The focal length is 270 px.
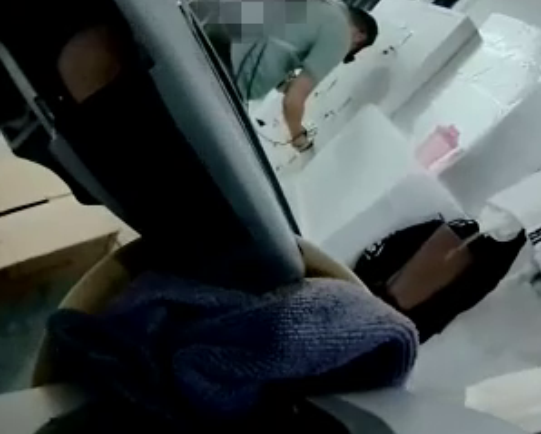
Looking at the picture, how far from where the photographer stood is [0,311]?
1.831 ft

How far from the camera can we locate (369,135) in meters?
1.073

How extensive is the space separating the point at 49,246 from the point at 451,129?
50.77 inches

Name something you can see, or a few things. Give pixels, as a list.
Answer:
- dark blue cloth (240, 327)

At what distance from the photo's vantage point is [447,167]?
86.5 cm

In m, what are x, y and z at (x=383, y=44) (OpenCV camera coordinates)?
(0.616, -0.884, 1.281)

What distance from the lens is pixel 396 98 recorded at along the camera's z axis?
1139 mm

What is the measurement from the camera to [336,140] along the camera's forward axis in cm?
125.0

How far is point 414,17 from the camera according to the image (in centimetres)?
113.3

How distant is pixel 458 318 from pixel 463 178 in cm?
50.8

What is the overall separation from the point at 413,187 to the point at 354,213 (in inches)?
8.19

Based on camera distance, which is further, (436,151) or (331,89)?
(331,89)

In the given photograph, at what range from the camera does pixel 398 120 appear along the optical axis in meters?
1.186

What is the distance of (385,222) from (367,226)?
65mm

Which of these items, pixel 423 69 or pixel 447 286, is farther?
pixel 423 69

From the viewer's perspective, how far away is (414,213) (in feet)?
3.041

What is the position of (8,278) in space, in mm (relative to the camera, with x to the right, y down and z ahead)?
(-740, 179, 549)

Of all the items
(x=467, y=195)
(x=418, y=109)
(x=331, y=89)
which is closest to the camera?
(x=467, y=195)
